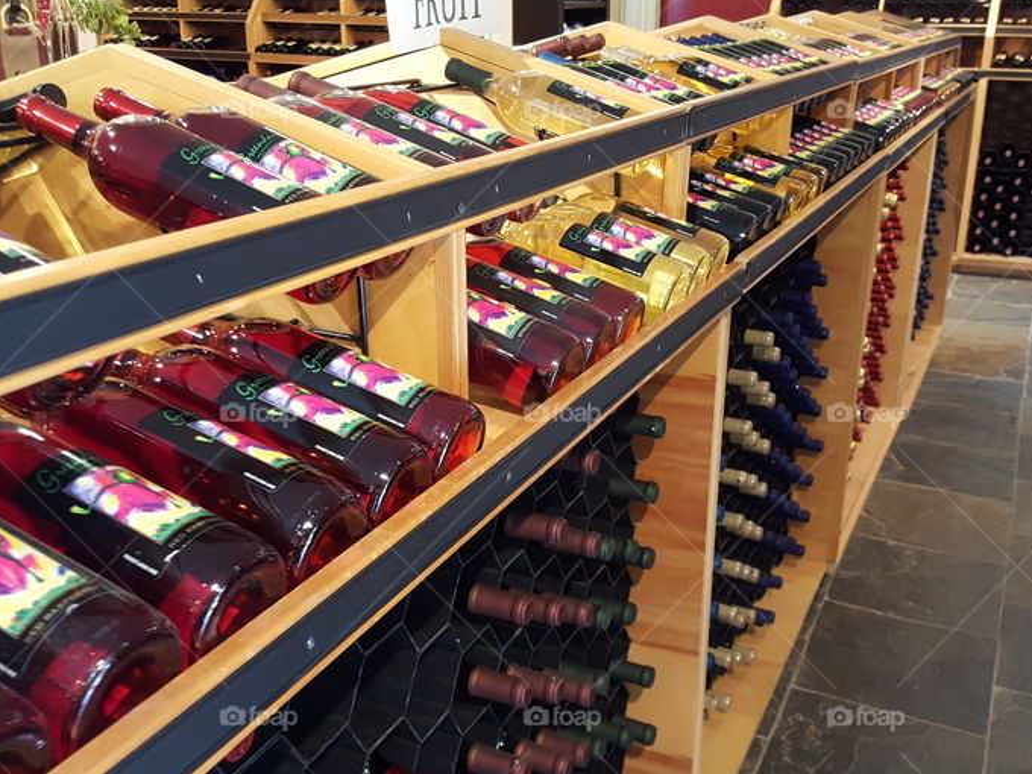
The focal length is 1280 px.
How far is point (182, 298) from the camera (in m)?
0.640
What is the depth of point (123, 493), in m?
0.707
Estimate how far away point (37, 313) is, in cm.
58.2
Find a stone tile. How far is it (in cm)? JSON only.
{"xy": [900, 667], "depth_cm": 181.2}
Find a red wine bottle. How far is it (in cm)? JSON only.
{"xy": [208, 468], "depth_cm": 76.2}
